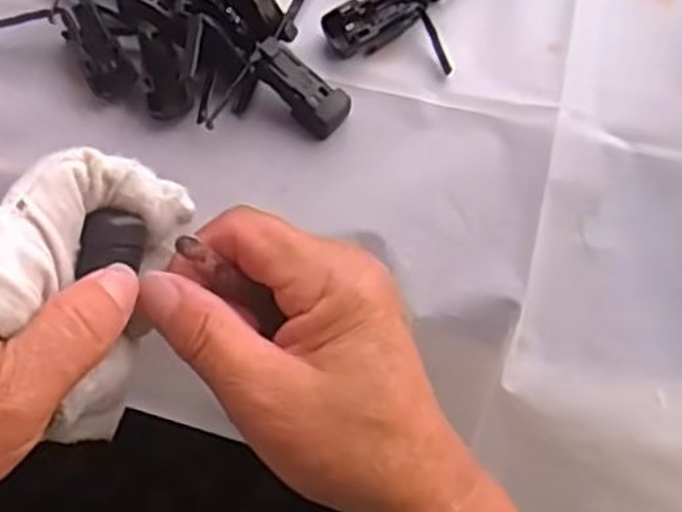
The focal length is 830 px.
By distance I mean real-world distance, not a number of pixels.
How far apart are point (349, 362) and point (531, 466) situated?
12.6 centimetres

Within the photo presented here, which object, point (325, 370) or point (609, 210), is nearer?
point (325, 370)

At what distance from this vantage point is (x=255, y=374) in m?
0.245

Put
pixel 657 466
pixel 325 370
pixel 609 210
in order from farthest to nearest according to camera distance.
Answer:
1. pixel 609 210
2. pixel 657 466
3. pixel 325 370

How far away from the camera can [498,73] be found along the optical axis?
391 mm

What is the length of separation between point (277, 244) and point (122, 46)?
0.525 feet

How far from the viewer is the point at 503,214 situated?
0.358 meters

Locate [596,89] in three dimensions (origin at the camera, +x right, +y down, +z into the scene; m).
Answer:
(0.118, -0.077, 0.392)

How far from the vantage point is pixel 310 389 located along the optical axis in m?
0.244

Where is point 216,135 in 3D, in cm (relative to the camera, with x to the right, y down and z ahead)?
(-5.6, -5.4, 36.8)

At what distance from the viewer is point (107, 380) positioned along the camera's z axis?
0.846 ft

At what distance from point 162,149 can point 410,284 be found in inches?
4.84

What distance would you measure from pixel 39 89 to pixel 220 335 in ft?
0.601

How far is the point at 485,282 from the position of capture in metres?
0.347

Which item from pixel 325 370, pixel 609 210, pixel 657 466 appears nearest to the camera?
pixel 325 370

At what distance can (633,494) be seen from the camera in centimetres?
33.3

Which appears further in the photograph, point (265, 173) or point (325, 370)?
point (265, 173)

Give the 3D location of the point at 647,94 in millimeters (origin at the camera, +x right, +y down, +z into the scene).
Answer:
(141, -75, 394)

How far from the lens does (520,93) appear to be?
38.4 centimetres

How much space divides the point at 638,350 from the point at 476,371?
0.069 m

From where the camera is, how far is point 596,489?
0.334 m

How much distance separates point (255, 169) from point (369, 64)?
3.08 inches
